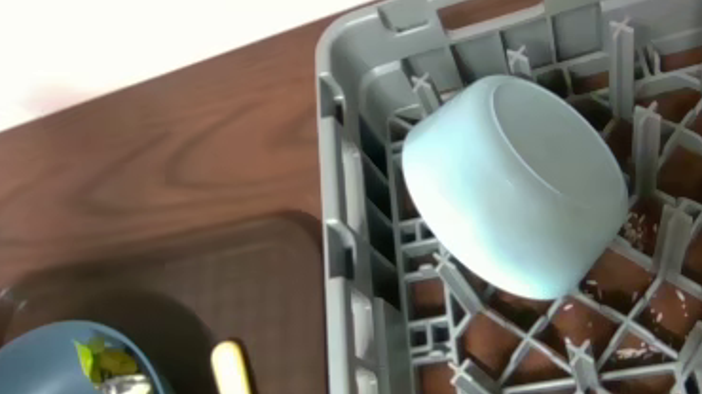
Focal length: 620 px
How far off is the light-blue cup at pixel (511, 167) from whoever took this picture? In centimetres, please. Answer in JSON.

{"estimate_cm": 28.3}

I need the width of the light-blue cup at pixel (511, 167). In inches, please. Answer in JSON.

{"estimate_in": 4.1}

